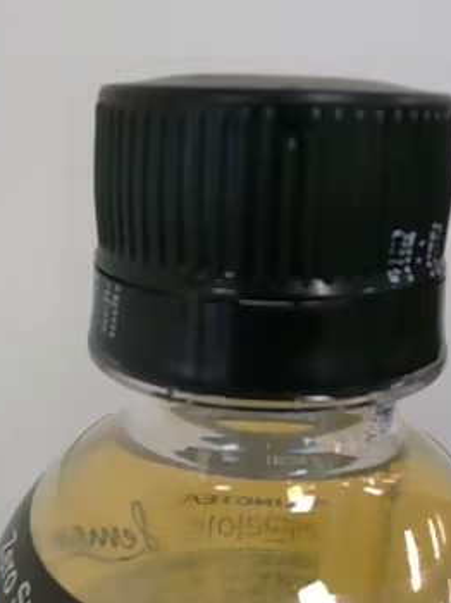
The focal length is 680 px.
[request] What's the z-distance of the spot at pixel column 6, row 276 from the camera?
A: 14.3 inches B: 8.3 inches
[reply] A: 14.3 inches
[request] Depth estimate for the spot at pixel column 42, row 161, please.
A: 6.9 inches B: 27.7 inches C: 55.4 inches D: 13.8 inches
[reply] D: 13.8 inches
[request] What is the depth value of the spot at pixel column 69, row 11?
A: 13.3 inches B: 7.9 inches C: 2.8 inches D: 4.8 inches
[reply] A: 13.3 inches
[request] Along the viewing direction, how far away is the spot at pixel column 4, row 235?
A: 29.2 inches B: 6.8 inches C: 14.1 inches
[reply] C: 14.1 inches
[request] Estimate the true distance between the spot at pixel column 6, row 276 and the spot at pixel column 4, row 235.
A: 1.5 inches B: 4.3 inches C: 2.5 inches D: 0.8 inches
[reply] D: 0.8 inches
[request] Roughly how far is the spot at pixel column 42, row 161 from the spot at pixel column 69, row 11 in the actual scene?
A: 2.7 inches B: 5.7 inches
[reply] A: 2.7 inches
